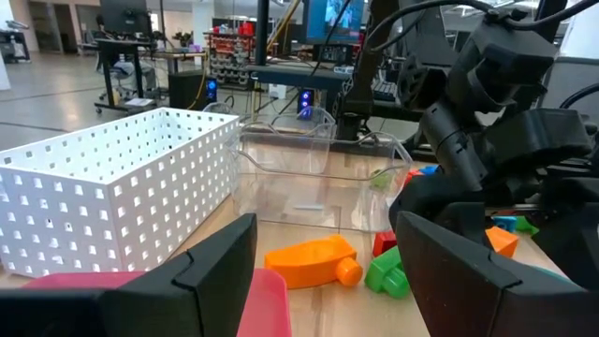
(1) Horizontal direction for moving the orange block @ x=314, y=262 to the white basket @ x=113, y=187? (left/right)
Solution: Left.
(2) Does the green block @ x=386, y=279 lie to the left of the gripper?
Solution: No.
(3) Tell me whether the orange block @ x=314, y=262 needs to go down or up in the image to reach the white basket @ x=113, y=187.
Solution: Up.
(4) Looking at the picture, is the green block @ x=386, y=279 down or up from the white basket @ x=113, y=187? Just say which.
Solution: Down.
